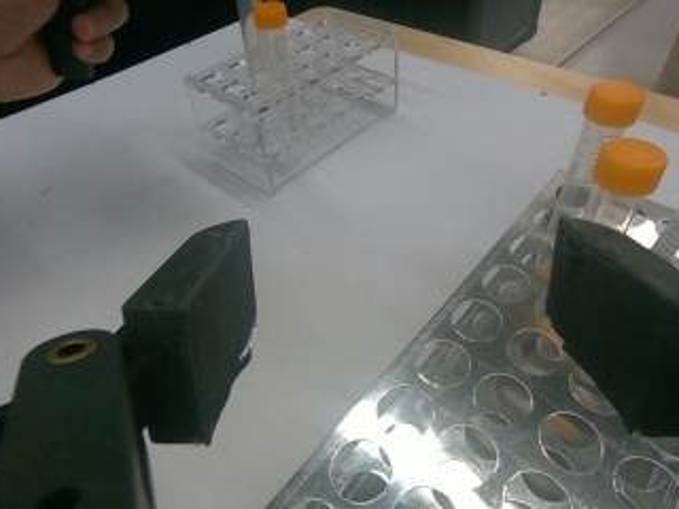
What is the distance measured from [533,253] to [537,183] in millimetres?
166

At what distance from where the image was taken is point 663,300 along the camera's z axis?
67mm

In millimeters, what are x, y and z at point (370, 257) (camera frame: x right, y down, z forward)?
(21, 2, 302)

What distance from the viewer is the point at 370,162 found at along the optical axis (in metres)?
0.372

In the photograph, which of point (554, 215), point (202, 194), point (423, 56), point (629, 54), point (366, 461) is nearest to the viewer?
point (366, 461)

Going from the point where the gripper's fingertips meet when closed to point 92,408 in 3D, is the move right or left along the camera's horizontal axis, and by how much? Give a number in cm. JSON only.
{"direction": "left", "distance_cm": 4.6}

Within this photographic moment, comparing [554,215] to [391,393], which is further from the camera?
[554,215]

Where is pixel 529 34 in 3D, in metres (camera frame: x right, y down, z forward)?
(0.817, -0.945, 1.923)

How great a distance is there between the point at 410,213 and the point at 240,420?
17.8 centimetres

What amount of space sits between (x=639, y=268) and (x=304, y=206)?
28.1 cm

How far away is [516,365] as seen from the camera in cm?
15.8

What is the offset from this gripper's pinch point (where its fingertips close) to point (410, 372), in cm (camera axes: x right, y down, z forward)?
(0.9, 3.5, 5.0)

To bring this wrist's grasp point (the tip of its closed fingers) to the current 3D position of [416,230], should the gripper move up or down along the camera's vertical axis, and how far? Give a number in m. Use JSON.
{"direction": "up", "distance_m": 0.023}

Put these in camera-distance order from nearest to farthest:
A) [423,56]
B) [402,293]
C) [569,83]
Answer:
[402,293], [569,83], [423,56]

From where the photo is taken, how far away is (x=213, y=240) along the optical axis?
3.64 inches

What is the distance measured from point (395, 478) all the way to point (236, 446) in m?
0.114

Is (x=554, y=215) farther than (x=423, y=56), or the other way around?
(x=423, y=56)

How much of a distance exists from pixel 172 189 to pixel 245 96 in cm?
10.0

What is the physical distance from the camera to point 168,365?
2.86 inches

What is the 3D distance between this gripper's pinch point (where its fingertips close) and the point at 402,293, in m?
0.170

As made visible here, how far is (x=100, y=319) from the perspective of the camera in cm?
28.9

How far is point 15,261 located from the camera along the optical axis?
33.1 centimetres

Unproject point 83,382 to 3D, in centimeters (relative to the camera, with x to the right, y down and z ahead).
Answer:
(-3.4, 1.7, 6.3)

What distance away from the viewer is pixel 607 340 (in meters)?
0.081

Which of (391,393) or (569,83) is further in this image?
(569,83)

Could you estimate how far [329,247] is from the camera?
31.2 centimetres

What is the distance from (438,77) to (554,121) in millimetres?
129
